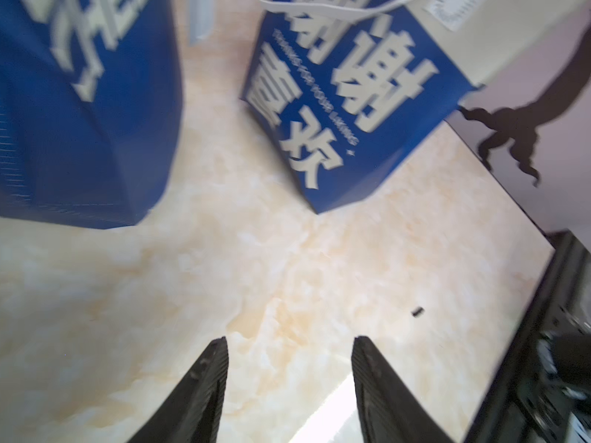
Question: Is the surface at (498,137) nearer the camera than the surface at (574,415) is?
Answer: nope

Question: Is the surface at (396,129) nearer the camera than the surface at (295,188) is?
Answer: yep

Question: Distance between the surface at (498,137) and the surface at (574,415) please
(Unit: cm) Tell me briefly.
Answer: Somewhere around 48.3 cm.

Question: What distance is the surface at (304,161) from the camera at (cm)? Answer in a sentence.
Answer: I'd estimate 27.2 cm.

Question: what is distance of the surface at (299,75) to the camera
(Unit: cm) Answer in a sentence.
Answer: I'd say 24.4 cm.

